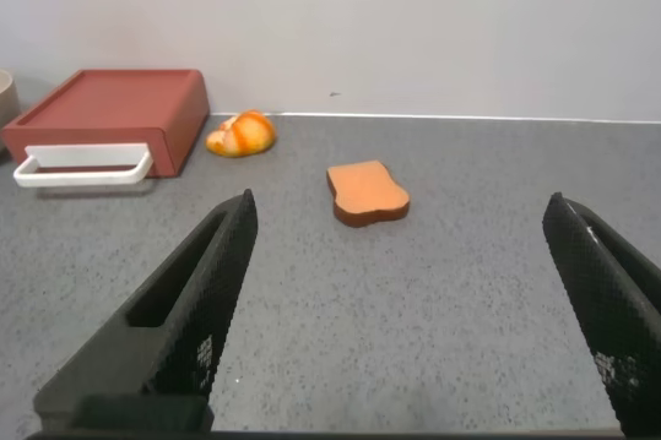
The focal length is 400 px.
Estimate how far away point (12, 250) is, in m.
0.444
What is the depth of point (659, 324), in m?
0.078
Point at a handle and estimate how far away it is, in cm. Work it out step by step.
Pixel: (120, 153)
Edges: (17, 166), (151, 163)
Apparent size = sqrt((151 - 17)^2 + (166 - 163)^2) = 134 px
True size: about 15.9 cm
Distance = focal length * true size / apparent size = 400 * 15.9 / 134 = 47.5 cm
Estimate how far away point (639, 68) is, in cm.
70.4
